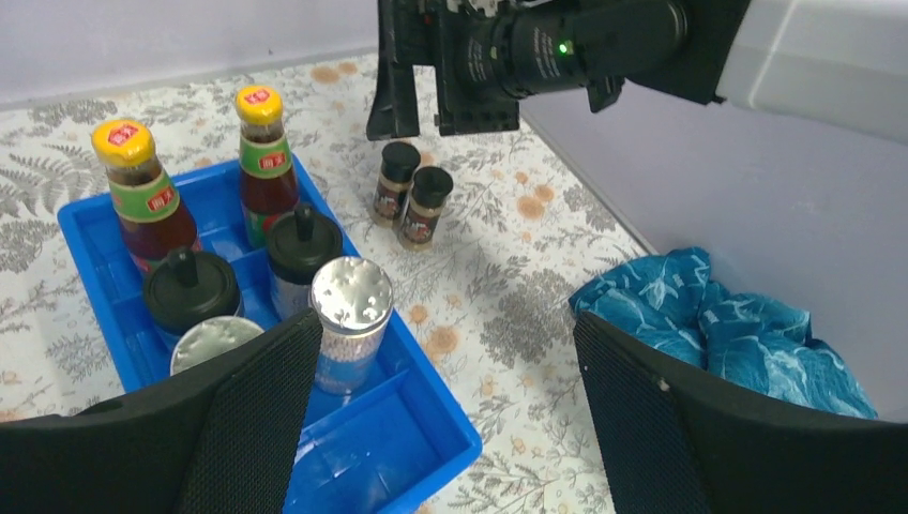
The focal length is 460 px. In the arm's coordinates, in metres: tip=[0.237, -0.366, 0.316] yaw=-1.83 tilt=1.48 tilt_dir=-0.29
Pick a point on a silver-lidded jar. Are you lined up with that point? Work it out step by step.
Silver-lidded jar: pixel (351, 300)
Spot straight below the gripper: (353, 480)
Error right in the image ≈ -0.027 m
Error up in the image ≈ 0.088 m
Image right, in the arm's axes = (cos(yaw), sin(yaw)) = (cos(-1.83), sin(-1.83)) = (-0.256, -0.967)
Image up, in the arm's axes = (-sin(yaw), cos(yaw)) = (0.967, -0.256)
Move = error right × image right + error up × image up = -0.027 × (-0.256, -0.967) + 0.088 × (0.967, -0.256) = (0.092, 0.004) m
Goal = tip + move = (0.237, -0.366) + (0.092, 0.004) = (0.329, -0.362) m
Distance to move = √(0.092² + 0.004²) = 0.092 m
Lined up (within 0.02 m)? 0.092 ≥ 0.02, so no
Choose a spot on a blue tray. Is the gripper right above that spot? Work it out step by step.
Blue tray: pixel (389, 444)
Spot straight below the gripper: (353, 480)
Error right in the image ≈ 0.028 m
Error up in the image ≈ 0.031 m
Image right, in the arm's axes = (cos(yaw), sin(yaw)) = (cos(-1.83), sin(-1.83)) = (-0.256, -0.967)
Image up, in the arm's axes = (-sin(yaw), cos(yaw)) = (0.967, -0.256)
Move = error right × image right + error up × image up = 0.028 × (-0.256, -0.967) + 0.031 × (0.967, -0.256) = (0.023, -0.035) m
Goal = tip + move = (0.237, -0.366) + (0.023, -0.035) = (0.260, -0.401) m
Distance to move = √(0.023² + (-0.035)²) = 0.042 m
Lined up (within 0.02 m)? 0.042 ≥ 0.02, so no
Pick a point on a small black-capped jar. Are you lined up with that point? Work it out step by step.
Small black-capped jar: pixel (304, 240)
Spot straight below the gripper: (353, 480)
Error right in the image ≈ -0.070 m
Error up in the image ≈ 0.155 m
Image right, in the arm's axes = (cos(yaw), sin(yaw)) = (cos(-1.83), sin(-1.83)) = (-0.256, -0.967)
Image up, in the arm's axes = (-sin(yaw), cos(yaw)) = (0.967, -0.256)
Move = error right × image right + error up × image up = -0.070 × (-0.256, -0.967) + 0.155 × (0.967, -0.256) = (0.168, 0.028) m
Goal = tip + move = (0.237, -0.366) + (0.168, 0.028) = (0.405, -0.338) m
Distance to move = √(0.168² + 0.028²) = 0.170 m
Lined up (within 0.02 m)? 0.170 ≥ 0.02, so no
